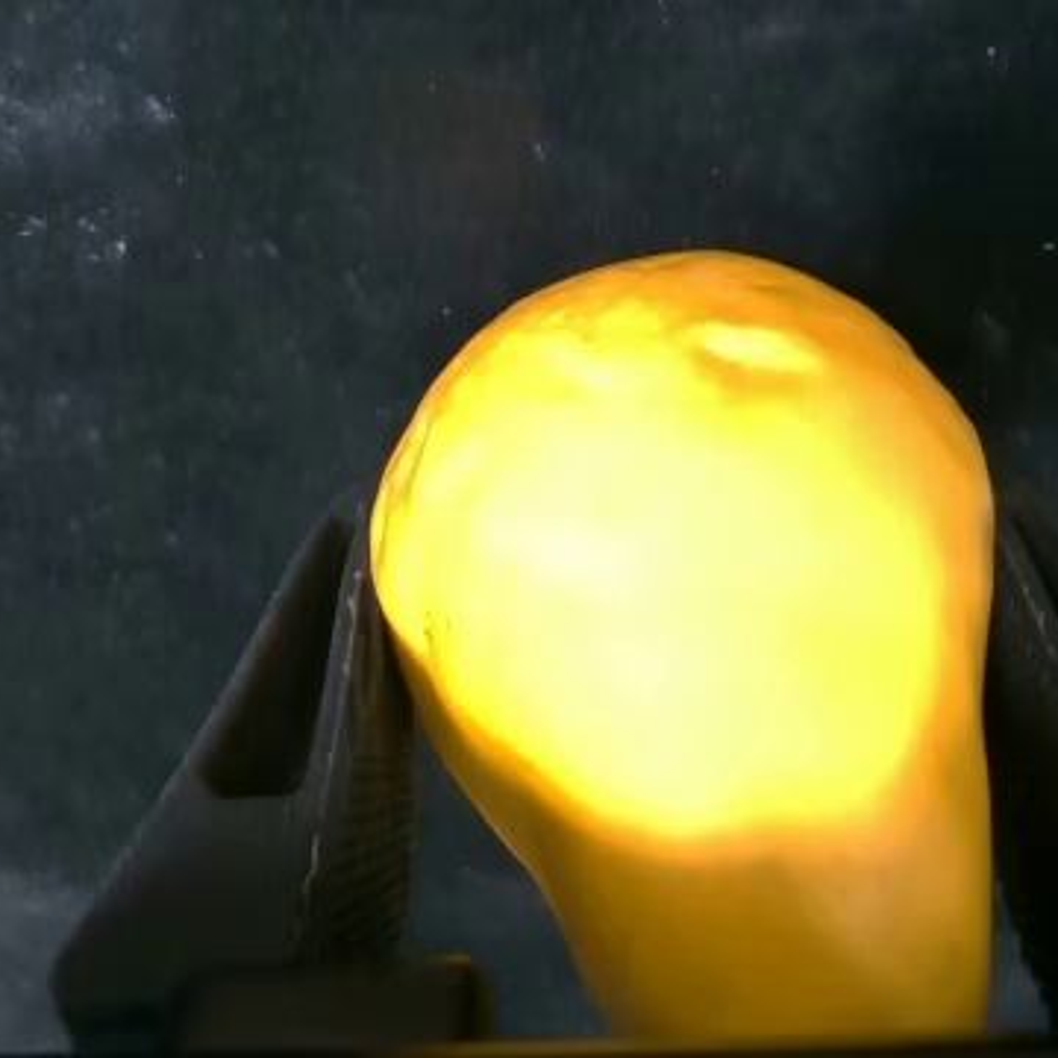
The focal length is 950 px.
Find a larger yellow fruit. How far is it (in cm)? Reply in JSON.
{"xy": [680, 527], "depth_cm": 8.1}
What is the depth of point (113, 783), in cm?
16.3
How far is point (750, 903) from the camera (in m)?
0.07
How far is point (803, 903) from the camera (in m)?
0.07
